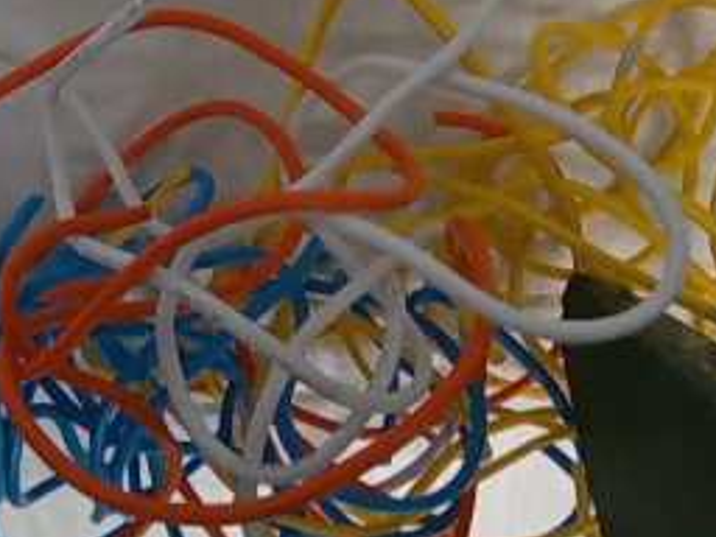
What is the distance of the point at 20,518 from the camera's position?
175mm

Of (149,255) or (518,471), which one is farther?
(518,471)

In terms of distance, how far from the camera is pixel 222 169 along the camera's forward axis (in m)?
0.143

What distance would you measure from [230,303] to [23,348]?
2.3cm

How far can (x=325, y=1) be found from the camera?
131 mm

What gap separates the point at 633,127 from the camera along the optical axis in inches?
5.69

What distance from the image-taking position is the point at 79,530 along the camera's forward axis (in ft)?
0.584

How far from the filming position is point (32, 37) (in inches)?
5.02

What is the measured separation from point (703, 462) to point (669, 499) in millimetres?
10

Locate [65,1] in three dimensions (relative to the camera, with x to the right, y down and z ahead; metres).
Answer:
(-0.035, -0.031, 0.126)

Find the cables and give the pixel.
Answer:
(309, 241)

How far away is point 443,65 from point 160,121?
37 mm

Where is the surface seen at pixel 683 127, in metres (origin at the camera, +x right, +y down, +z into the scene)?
(0.042, -0.019, 0.145)

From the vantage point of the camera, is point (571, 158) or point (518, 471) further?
point (518, 471)

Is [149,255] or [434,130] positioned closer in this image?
[149,255]

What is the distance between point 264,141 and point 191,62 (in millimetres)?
15

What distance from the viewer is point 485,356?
123 millimetres

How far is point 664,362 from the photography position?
0.372ft
